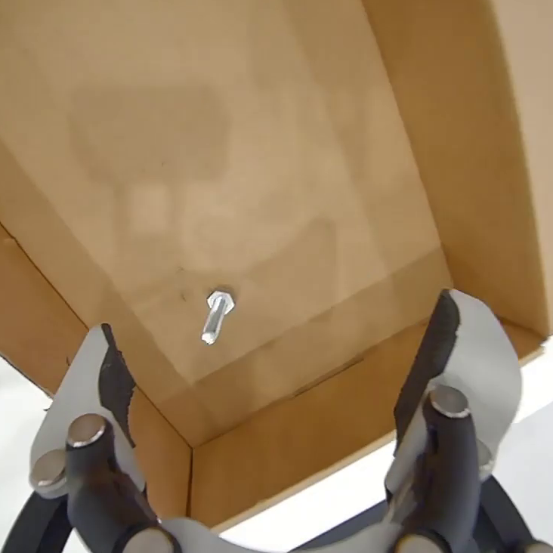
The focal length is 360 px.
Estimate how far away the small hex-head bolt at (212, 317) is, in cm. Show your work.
Real size ~ 3.1 cm
Edge pixels: (201, 339), (226, 291)
Apparent size = sqrt((226 - 201)**2 + (339 - 291)**2) = 54 px
Depth = focal length * real size / apparent size = 360 * 3.1 / 54 = 20.7 cm
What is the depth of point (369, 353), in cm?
23.3
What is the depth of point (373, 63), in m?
0.17
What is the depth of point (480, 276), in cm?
20.0
